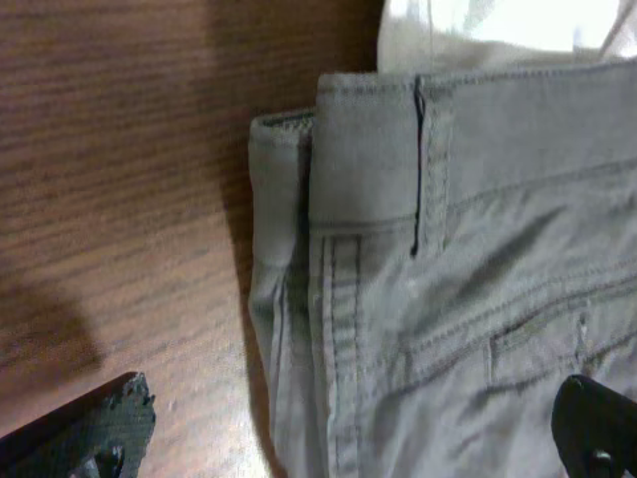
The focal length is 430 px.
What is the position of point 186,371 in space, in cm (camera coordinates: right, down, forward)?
(-3.7, 3.7, 12.5)

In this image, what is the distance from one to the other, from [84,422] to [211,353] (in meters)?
0.054

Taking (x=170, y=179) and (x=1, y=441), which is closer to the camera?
(x=1, y=441)

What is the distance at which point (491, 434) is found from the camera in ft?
0.490

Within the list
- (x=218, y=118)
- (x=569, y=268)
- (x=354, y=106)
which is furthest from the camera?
(x=569, y=268)

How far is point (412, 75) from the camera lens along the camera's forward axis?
0.109m

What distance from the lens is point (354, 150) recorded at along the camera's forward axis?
0.108 meters

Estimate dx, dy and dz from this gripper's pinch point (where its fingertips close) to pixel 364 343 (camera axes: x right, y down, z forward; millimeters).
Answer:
(6, -5, 28)

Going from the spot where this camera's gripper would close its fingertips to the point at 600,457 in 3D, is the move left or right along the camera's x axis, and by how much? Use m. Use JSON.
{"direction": "right", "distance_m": 0.045}

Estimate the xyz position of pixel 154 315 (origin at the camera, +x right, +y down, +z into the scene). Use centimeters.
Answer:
(-4.4, 2.1, 12.0)

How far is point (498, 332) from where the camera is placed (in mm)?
148

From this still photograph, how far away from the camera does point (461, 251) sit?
13.7 cm

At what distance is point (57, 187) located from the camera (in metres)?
0.107

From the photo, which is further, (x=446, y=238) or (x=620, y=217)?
(x=620, y=217)

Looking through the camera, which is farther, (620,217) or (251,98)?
(620,217)

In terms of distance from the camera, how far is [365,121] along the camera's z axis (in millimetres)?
108

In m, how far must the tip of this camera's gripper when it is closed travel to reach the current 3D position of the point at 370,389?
0.033

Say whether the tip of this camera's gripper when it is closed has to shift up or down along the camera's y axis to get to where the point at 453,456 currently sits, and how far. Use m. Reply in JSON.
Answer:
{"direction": "down", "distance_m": 0.038}

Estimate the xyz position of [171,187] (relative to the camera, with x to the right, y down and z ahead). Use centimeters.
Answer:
(-4.0, -1.4, 12.1)

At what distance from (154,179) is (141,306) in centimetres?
3.4

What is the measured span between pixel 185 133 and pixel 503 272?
112mm

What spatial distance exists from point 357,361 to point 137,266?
0.214ft

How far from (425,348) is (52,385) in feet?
0.331

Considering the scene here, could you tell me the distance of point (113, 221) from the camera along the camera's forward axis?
0.114 m

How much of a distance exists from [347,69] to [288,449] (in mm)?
124

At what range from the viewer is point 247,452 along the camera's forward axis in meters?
0.136

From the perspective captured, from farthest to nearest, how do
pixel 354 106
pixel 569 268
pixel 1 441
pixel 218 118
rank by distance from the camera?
pixel 569 268 > pixel 218 118 > pixel 354 106 > pixel 1 441
